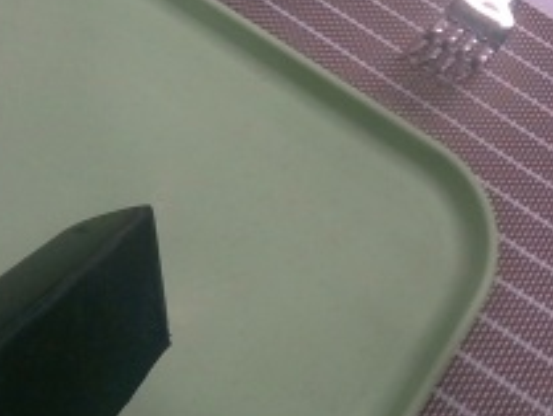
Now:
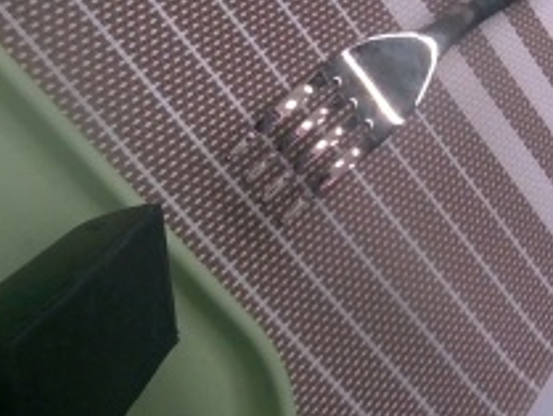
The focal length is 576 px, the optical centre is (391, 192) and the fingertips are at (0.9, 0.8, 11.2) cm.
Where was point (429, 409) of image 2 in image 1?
out of view
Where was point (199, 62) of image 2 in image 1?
[367, 32]
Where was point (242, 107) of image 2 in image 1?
[399, 50]
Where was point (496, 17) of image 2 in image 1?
out of view
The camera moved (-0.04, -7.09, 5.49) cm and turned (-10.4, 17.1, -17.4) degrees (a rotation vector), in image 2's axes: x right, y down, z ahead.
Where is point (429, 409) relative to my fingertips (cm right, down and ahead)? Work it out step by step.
Match in image 1: out of view, so can't triangulate
Estimated depth ≈ 14.3 cm
Right of the camera = (x − centre x) × depth / focal length = (429 − 391) × 14.3 / 576 = 0.9 cm
Down from the camera = (y − centre y) × depth / focal length = (409 − 192) × 14.3 / 576 = 5.4 cm
From the fingertips = (right, down, depth) − fingertips = (0.9, 5.4, 14.3) − (0.9, 0.8, 11.2) = (0.0, 4.6, 3.1) cm
Between the fingers? no
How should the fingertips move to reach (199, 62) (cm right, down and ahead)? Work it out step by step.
Match in image 1: (367, 32)
Lens distortion: small
Corrected for the turn = (367, 32) rotated by (10.4, -17.1, 17.4) degrees = (255, -126)
Shift in y = -126 − 62 = -188 px
Pixels from centre = -126 − 192 = -318 px
Depth = (focal length × move down − pixels from centre × move ahead) / shift = (576 × (-7.09) − (-318) × 5.49) / (-188) = (-4083.84 − (-1745.82)) / (-188) = -2338.02 / (-188) = 12.4 cm
Right of the camera = (x − centre x) × depth / focal length = (199 − 391) × 12.4 / 576 = -4.1 cm
Down from the camera = (y − centre y) × depth / focal length = (62 − 192) × 12.4 / 576 = -2.8 cm
From the fingertips = (right, down, depth) − fingertips = (-4.1, -2.8, 12.4) − (0.9, 0.8, 11.2) = (-5.0, -3.6, 1.2) cm
Between the fingers? no
